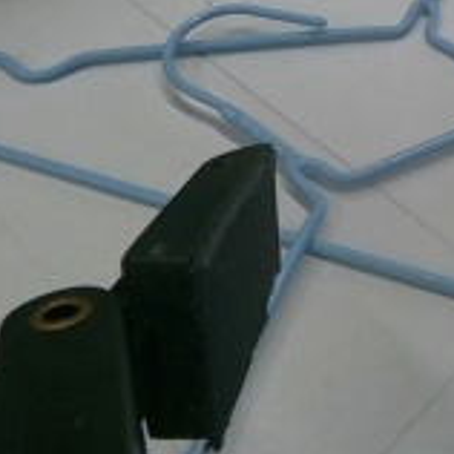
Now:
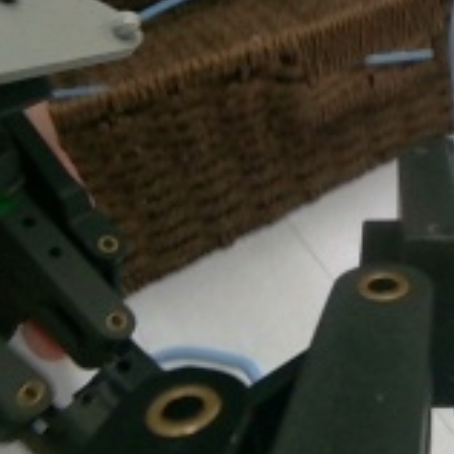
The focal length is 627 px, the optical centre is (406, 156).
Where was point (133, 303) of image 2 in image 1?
out of view
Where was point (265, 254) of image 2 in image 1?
out of view
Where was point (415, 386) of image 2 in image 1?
on the gripper
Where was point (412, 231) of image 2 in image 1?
on the gripper
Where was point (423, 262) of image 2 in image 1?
on the gripper
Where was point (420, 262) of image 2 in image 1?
on the gripper
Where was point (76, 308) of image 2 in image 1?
out of view
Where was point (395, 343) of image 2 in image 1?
on the gripper
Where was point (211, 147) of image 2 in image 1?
out of view
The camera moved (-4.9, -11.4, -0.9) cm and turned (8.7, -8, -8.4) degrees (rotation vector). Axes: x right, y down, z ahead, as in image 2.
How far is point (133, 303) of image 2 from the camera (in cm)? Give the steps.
Same point in image 1: out of view, so can't triangulate
Depth ≈ 31.4 cm
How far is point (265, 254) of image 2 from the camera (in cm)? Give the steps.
Same point in image 1: out of view, so can't triangulate
Depth ≈ 33.3 cm
